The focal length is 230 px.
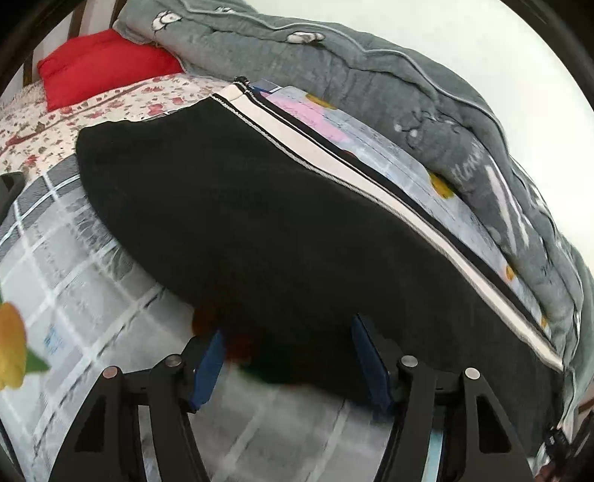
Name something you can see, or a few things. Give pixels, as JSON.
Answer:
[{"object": "grey checked sheet", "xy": [71, 267]}]

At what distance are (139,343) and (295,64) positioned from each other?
0.433 metres

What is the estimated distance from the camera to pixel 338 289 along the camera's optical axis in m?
0.120

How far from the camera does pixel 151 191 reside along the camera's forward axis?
0.382 feet

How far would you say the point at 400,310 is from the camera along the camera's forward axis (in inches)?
4.88

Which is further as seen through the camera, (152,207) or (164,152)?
(164,152)

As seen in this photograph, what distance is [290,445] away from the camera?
0.076m

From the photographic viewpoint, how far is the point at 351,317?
0.372 ft

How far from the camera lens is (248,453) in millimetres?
68

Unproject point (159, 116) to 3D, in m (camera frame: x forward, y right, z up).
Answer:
(0.201, -0.155, 0.147)

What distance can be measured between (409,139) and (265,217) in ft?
1.078

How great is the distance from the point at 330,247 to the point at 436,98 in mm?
401

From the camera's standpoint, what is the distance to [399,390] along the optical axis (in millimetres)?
58

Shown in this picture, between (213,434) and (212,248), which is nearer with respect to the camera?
(213,434)

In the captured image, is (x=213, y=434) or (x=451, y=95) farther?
(x=451, y=95)

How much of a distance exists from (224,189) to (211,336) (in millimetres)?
86

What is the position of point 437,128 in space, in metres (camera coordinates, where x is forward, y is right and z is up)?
(0.301, 0.234, 0.193)

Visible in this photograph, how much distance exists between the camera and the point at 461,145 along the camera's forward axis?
0.285 meters
